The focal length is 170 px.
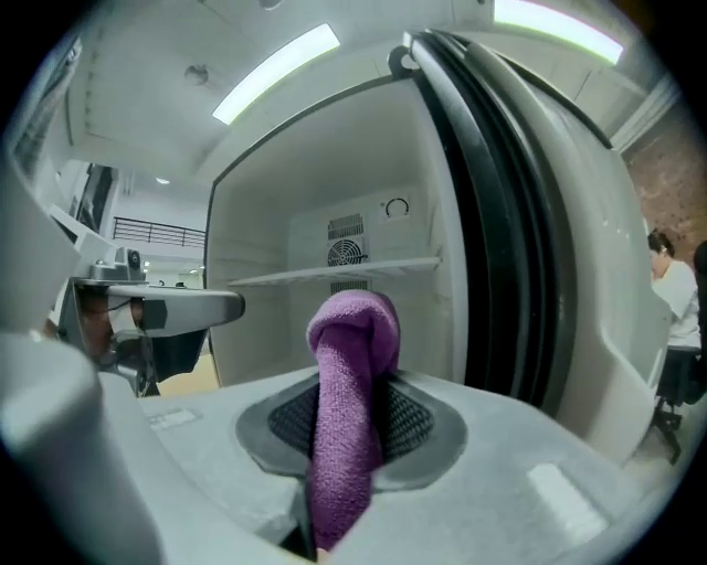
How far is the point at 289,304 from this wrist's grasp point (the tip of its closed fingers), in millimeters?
352

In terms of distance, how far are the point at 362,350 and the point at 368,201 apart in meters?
0.338

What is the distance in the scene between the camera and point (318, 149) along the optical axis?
0.210 metres

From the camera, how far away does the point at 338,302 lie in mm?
88

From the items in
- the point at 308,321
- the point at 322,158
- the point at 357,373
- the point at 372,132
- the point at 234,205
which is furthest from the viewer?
the point at 308,321

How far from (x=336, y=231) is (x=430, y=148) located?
28.4cm

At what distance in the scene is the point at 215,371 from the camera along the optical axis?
0.784ft

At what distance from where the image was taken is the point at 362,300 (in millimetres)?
86

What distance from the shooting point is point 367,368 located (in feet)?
0.255

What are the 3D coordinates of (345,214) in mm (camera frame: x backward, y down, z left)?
(-364, -157, 23)

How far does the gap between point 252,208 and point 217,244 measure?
0.119m

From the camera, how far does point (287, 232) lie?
0.423 meters

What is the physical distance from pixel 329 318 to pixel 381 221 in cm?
29.7

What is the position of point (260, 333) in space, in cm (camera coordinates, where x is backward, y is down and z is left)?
(-33.4, 11.2, 21.1)

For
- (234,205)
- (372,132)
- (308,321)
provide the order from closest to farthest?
1. (372,132)
2. (234,205)
3. (308,321)

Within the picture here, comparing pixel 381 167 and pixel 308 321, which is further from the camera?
pixel 308 321

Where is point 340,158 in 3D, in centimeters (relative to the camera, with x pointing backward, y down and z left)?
(-23.5, -20.5, 2.3)

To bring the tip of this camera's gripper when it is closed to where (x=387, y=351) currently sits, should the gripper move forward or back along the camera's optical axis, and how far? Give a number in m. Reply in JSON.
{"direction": "back", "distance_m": 0.025}

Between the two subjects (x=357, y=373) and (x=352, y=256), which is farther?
(x=352, y=256)

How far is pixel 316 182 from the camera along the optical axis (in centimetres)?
29.6

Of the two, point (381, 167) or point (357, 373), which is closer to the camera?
point (357, 373)

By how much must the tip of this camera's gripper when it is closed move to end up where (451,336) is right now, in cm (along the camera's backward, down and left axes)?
(-0.4, -1.4, -7.8)

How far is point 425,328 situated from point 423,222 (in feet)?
0.657

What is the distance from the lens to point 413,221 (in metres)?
0.303

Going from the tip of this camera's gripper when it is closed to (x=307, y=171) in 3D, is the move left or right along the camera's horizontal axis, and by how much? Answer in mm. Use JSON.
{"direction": "left", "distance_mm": 78}

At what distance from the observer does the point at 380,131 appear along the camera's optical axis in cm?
18.0

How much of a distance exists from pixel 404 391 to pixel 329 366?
0.038m
